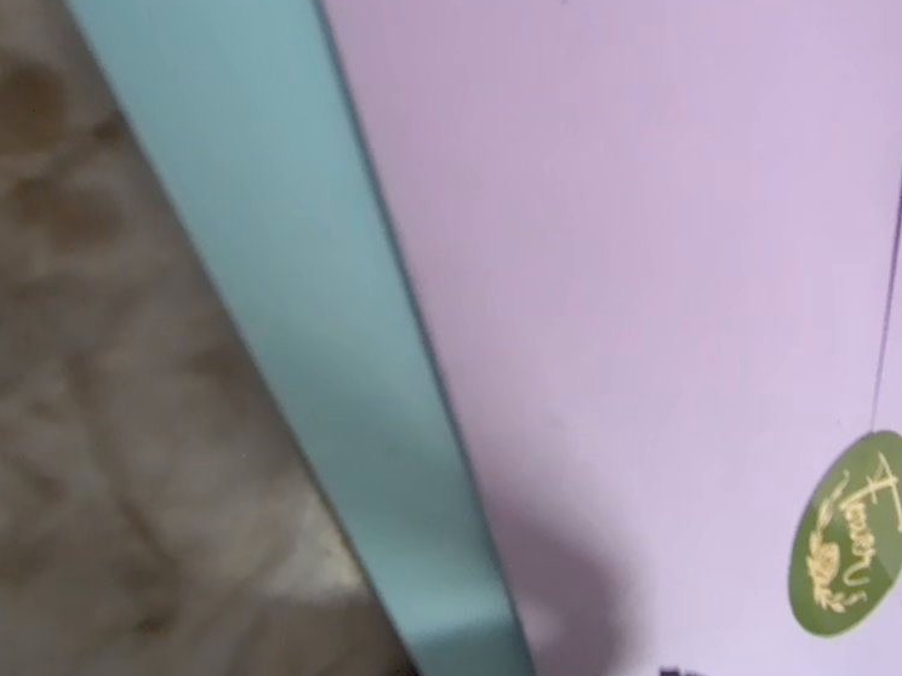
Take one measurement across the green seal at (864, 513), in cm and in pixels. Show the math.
True size ≈ 3.2 cm
Endpoints: (812, 633), (899, 436)
Size in the image = sqrt((899 - 812)^2 + (633 - 436)^2) = 215 px
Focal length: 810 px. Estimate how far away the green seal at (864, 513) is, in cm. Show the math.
Distance = focal length * true size / size in the image = 810 * 3.2 / 215 = 12.1 cm
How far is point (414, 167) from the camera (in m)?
0.078
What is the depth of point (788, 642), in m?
0.124
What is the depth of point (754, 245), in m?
0.102
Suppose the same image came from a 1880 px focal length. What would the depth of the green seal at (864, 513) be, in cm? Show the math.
Distance = focal length * true size / size in the image = 1880 * 3.2 / 215 = 28.0 cm
